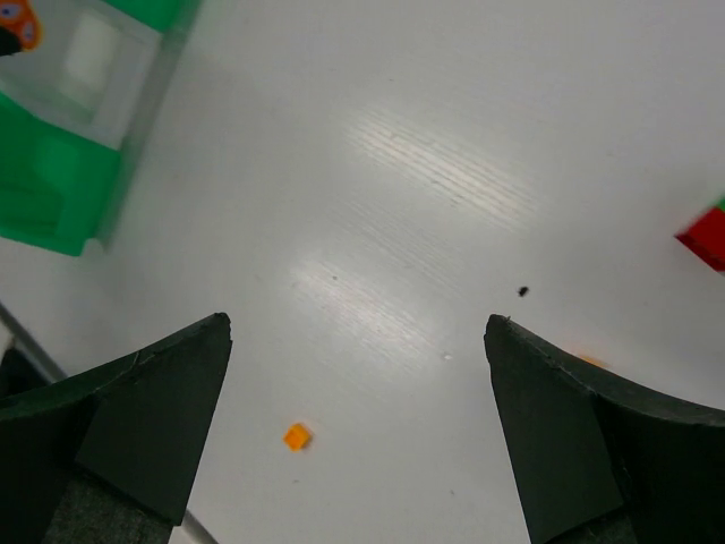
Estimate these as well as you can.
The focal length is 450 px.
Prompt: What direction should the gripper shift laterally to get closer to the tiny orange brick at (x=297, y=435)?
Response: Left

Prompt: The red brick at (x=708, y=236) is the target. Which way does the tiny orange brick at (x=297, y=435) have to move in the image to reach it, right or left?
Response: Right

Prompt: Which is it for the tiny orange brick at (x=297, y=435) to reach the red brick at (x=708, y=236): farther from the camera, or closer to it?
Response: Closer

Prompt: Image-space vertical direction of the tiny orange brick at (x=297, y=435) relative to the red brick at (x=708, y=236): up or down?
Response: Down

